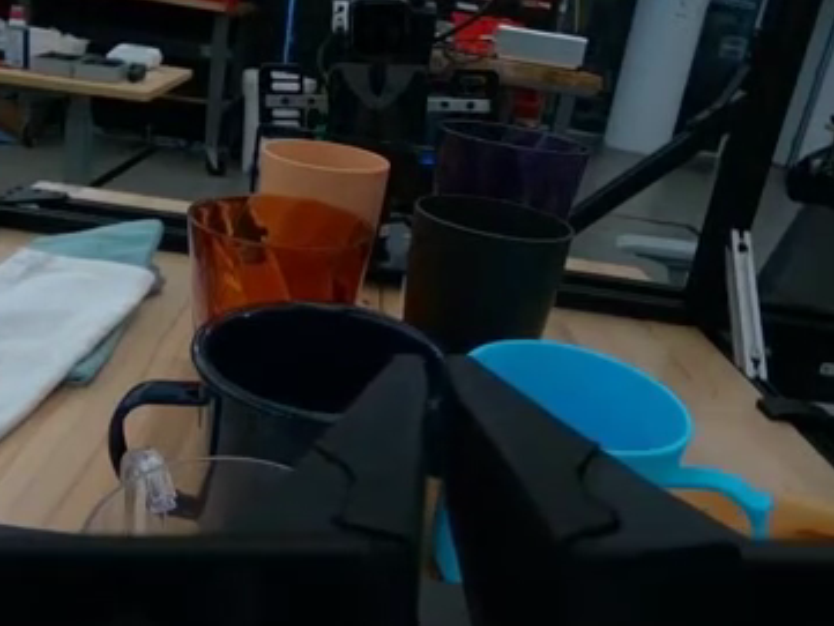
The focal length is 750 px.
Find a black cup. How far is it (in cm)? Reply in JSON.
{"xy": [488, 257], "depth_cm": 32.9}
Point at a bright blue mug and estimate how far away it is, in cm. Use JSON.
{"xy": [599, 396], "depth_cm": 29.7}
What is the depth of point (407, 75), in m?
0.539
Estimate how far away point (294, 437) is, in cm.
24.8
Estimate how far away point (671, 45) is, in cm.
534.2
